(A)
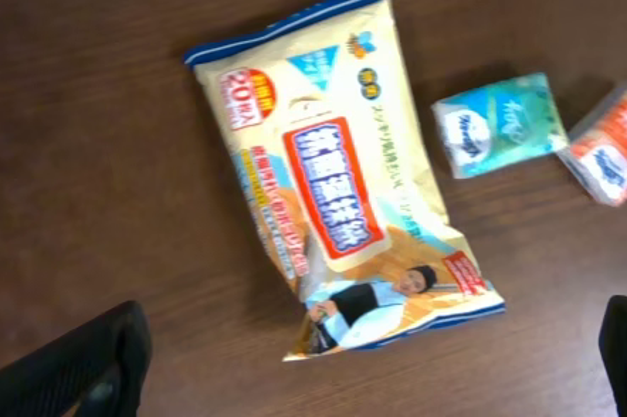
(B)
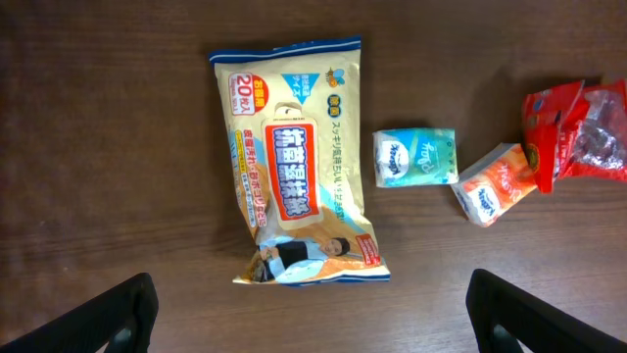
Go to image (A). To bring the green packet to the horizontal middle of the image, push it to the left.
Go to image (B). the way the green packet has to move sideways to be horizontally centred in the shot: left.
